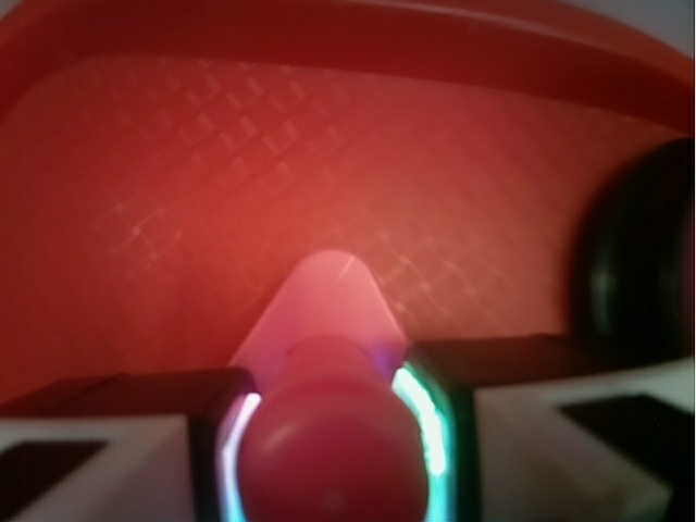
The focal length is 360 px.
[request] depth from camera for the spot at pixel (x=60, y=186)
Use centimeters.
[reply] I'd estimate 9.3 cm.
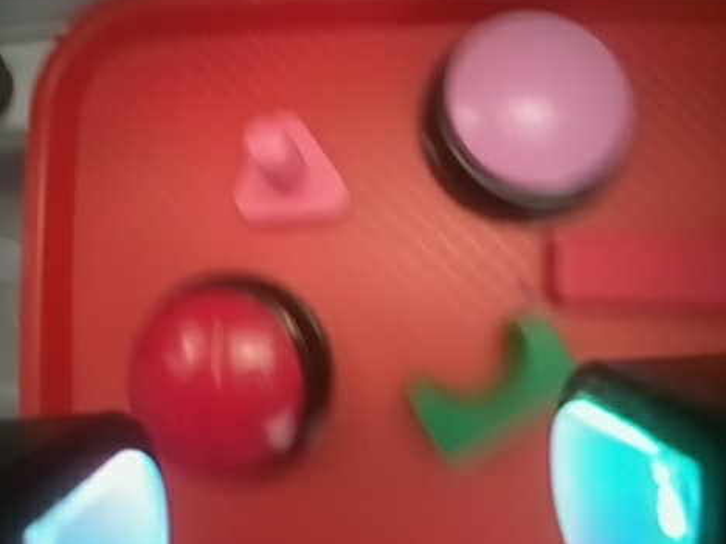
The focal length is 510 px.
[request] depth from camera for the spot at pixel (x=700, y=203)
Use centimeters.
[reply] I'd estimate 21.4 cm.
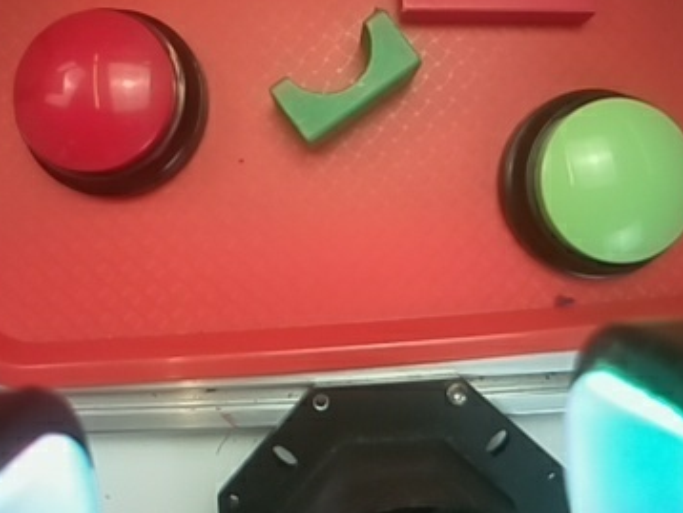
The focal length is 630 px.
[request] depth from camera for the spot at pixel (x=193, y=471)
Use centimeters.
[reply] I'd estimate 30.7 cm.
